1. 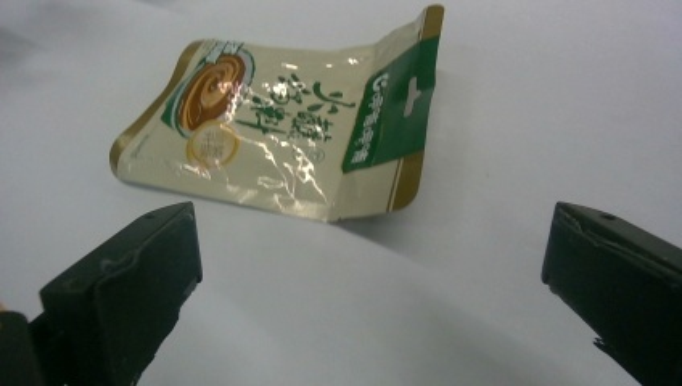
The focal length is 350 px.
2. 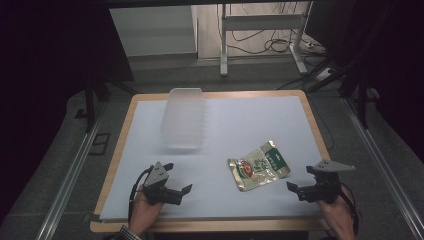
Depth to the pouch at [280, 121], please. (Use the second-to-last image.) 7.6 inches
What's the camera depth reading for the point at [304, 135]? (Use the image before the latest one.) 7.5 inches
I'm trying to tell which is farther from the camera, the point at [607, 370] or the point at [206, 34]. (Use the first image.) the point at [206, 34]
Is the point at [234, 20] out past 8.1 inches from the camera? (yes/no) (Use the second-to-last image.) yes
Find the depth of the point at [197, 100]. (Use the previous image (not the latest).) 7.9 inches
